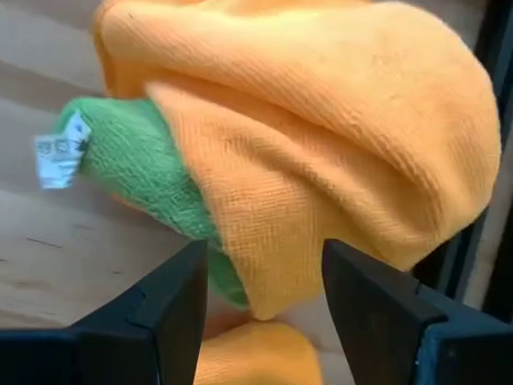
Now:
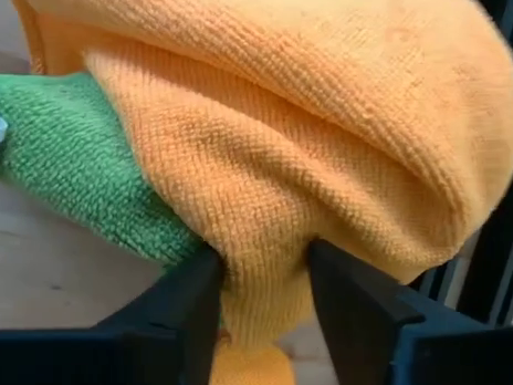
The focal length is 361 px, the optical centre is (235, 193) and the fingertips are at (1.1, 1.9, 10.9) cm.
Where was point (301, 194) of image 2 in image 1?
[303, 182]
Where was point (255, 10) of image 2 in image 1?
[268, 47]
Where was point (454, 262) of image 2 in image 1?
[471, 263]
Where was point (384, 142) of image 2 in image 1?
[367, 141]
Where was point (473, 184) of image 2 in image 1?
[449, 177]
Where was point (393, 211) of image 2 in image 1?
[380, 199]
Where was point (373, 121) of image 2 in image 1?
[357, 125]
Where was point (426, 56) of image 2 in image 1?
[404, 76]
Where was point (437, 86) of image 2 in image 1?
[413, 99]
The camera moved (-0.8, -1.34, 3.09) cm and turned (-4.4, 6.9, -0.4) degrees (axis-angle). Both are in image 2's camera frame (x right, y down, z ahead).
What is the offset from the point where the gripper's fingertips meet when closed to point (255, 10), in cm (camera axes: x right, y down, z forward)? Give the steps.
Same point in image 1: (268, 47)
Lens distortion: small
Without the rotation = (268, 47) rotated by (4.4, -6.9, 0.4) degrees = (226, 14)
Disparity in x = 226 - 255 = -29 px
Pixels from centre = 226 - 235 = -9 px
Depth = (focal length × move right - pixels from centre × move ahead) / disparity = (361 × (-0.8) - (-9) × 3.09) / (-29) = (-288.8 - (-27.81)) / (-29) = -260.99 / (-29) = 9.0 cm
Right of the camera = (x - centre x) × depth / focal length = (255 - 235) × 9.0 / 361 = 0.5 cm
Down from the camera = (y - centre y) × depth / focal length = (10 - 193) × 9.0 / 361 = -4.6 cm
Offset = (right, down, depth) - fingertips = (0.5, -4.6, 9.0) - (1.1, 1.9, 10.9) = (-0.6, -6.5, -1.9) cm
Between the fingers? no
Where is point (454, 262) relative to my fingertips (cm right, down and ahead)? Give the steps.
Same point in image 1: (471, 263)
Lens distortion: small
Without the rotation = (471, 263) rotated by (4.4, -6.9, 0.4) degrees = (411, 232)
Disparity in x = 411 - 454 = -43 px
Pixels from centre = 411 - 235 = 176 px
Depth = (focal length × move right - pixels from centre × move ahead) / disparity = (361 × (-0.8) - 176 × 3.09) / (-43) = (-288.8 - 543.84) / (-43) = -832.64 / (-43) = 19.4 cm
Right of the camera = (x - centre x) × depth / focal length = (454 - 235) × 19.4 / 361 = 11.8 cm
Down from the camera = (y - centre y) × depth / focal length = (262 - 193) × 19.4 / 361 = 3.7 cm
Offset = (right, down, depth) - fingertips = (11.8, 3.7, 19.4) - (1.1, 1.9, 10.9) = (10.7, 1.8, 8.5) cm
Between the fingers? no
